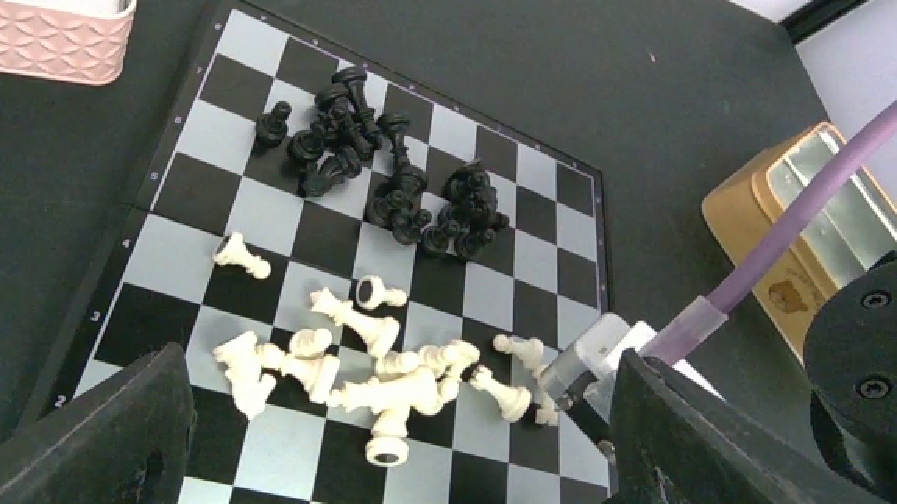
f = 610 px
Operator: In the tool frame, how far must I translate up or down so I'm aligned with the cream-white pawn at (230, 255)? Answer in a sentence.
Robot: Shift 3 inches down.
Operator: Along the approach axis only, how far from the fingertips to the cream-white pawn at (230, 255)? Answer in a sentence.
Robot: It's 6 inches.
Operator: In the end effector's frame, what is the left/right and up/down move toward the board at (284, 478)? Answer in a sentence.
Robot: You'd move 2 inches to the left and 5 inches down.
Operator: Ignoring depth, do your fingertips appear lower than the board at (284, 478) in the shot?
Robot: No.
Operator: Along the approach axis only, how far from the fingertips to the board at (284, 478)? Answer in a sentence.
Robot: It's 4 inches.
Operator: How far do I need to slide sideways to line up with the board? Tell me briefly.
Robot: 2 inches to the left, more or less.
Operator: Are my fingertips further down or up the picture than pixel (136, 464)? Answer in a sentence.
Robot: In the picture, the fingertips appear further up.
